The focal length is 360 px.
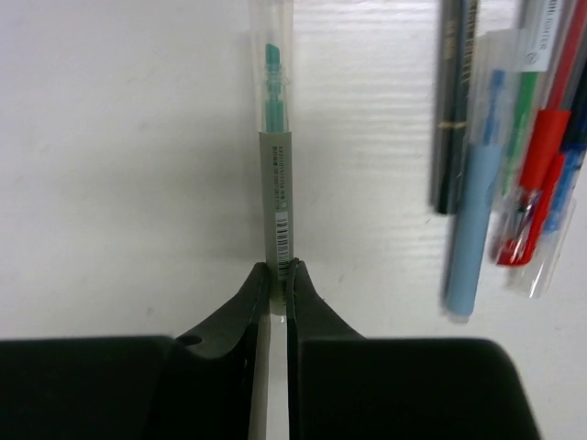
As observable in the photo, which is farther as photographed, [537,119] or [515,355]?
[515,355]

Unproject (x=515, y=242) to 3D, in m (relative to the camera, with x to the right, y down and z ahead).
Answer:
(0.091, 0.008, 0.148)

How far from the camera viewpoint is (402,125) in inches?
5.50

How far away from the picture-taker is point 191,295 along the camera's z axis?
0.174 metres

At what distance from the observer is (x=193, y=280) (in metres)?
0.171

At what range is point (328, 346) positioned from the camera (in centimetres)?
3.3

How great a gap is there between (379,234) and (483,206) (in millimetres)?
42

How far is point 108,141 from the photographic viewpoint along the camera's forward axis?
148mm

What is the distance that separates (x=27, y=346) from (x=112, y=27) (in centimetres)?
13.5

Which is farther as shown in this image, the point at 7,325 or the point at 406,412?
the point at 7,325

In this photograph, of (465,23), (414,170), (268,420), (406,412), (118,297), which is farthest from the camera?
(118,297)

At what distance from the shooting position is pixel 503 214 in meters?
0.148

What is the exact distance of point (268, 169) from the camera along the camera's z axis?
0.123m

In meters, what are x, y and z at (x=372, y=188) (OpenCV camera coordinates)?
(0.032, -0.014, 0.150)

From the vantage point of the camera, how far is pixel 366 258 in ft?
0.532

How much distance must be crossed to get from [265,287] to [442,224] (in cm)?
8.4

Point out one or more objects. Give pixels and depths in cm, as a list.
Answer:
- wrapped green pen (273, 156): 12.0 cm
- label (278, 206): 12.7 cm

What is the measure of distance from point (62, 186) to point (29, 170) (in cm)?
1.5
